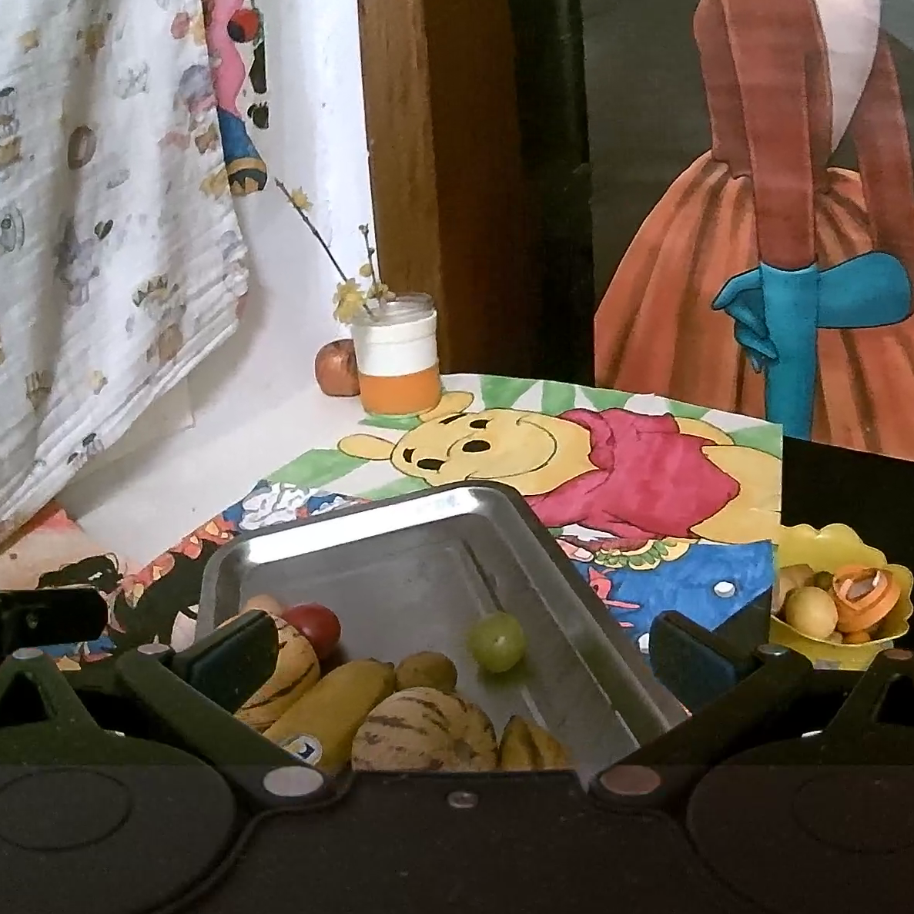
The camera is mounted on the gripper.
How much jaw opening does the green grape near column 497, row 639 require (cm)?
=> ~2.5 cm.
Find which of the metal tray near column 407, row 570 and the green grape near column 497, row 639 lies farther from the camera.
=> The metal tray.
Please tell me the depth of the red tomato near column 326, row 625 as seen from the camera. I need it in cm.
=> ~26.9 cm.
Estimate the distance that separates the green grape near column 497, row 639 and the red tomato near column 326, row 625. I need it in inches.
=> ~3.3 in.
